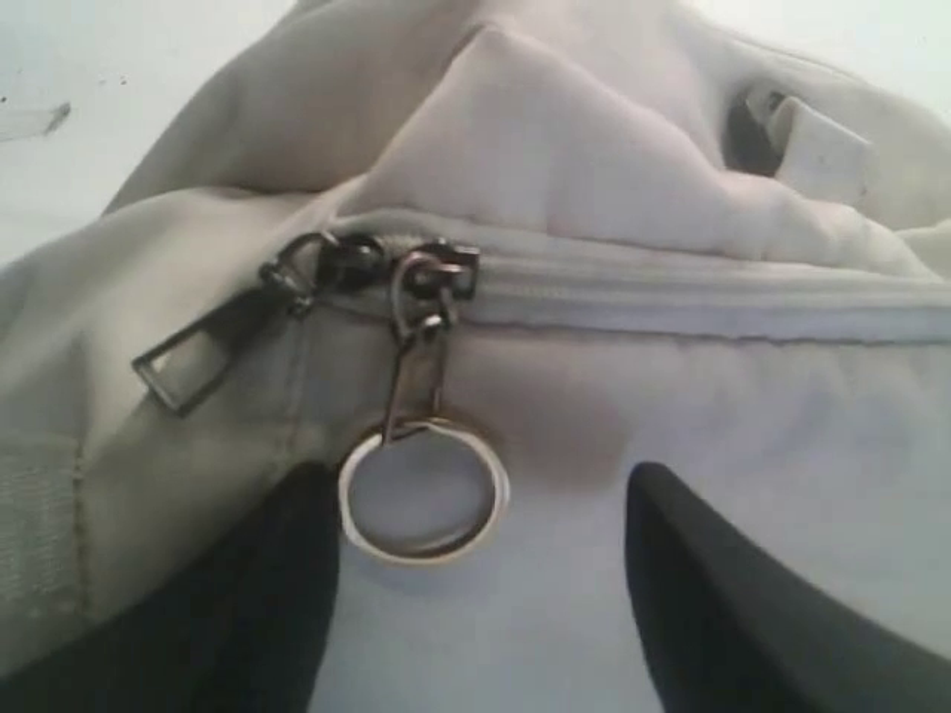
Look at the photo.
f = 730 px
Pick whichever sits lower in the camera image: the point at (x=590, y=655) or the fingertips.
the point at (x=590, y=655)
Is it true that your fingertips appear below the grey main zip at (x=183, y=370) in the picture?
yes
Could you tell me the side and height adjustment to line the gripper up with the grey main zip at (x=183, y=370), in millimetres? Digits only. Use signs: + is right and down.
-44, -29
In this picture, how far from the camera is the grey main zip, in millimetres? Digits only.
109
